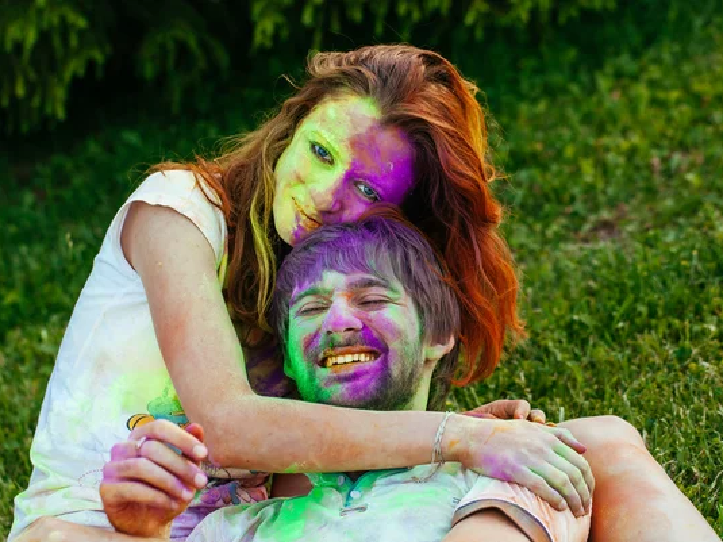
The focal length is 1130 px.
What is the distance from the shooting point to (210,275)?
3085mm

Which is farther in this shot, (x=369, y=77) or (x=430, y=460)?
(x=369, y=77)

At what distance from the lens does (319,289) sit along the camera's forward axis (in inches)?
124

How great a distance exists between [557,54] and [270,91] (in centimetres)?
174

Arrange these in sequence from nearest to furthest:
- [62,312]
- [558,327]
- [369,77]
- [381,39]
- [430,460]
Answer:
[430,460], [369,77], [558,327], [62,312], [381,39]

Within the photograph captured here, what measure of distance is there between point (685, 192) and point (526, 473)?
3.03 metres

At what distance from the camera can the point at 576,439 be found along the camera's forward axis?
3.06 m

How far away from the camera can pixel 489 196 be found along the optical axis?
137 inches

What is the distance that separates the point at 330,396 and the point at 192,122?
4104 mm

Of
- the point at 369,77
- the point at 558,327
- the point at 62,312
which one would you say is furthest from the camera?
the point at 62,312

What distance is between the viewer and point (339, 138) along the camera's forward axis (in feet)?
10.8

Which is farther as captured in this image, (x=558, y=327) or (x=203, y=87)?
(x=203, y=87)

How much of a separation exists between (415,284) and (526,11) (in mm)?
3515

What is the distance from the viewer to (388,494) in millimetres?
2911

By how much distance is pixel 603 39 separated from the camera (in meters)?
6.87

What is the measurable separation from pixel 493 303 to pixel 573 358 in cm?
79

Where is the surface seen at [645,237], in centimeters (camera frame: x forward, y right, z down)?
(505, 126, -15)

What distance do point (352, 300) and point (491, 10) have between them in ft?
12.4

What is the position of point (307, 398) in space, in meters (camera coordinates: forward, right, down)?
(3.12, -0.15, 0.35)

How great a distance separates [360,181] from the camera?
3285 mm

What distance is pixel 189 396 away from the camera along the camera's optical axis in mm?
2884

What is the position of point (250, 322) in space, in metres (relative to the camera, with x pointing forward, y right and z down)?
(3.43, -0.34, 0.16)

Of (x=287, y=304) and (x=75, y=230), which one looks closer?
(x=287, y=304)
